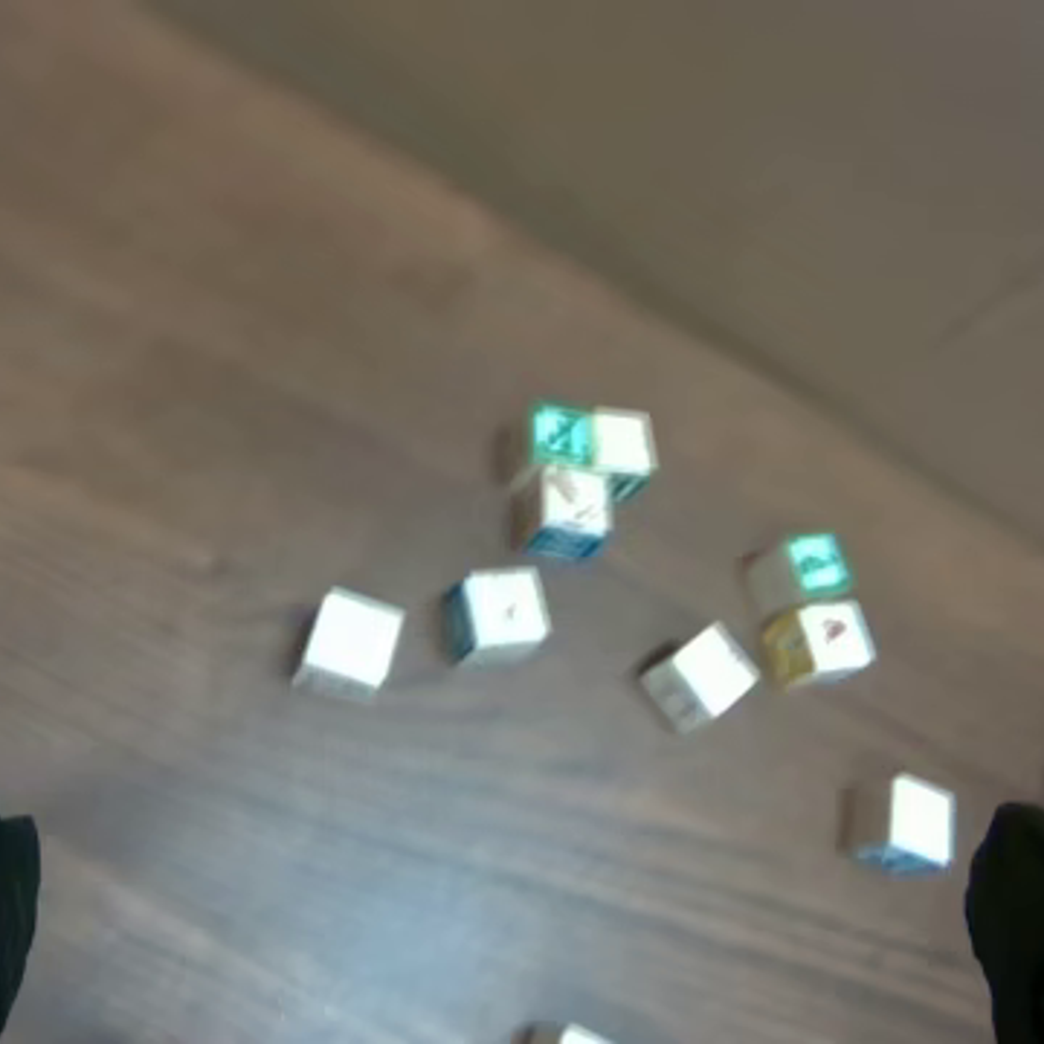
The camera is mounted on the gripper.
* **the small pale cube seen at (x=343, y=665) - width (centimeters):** 3
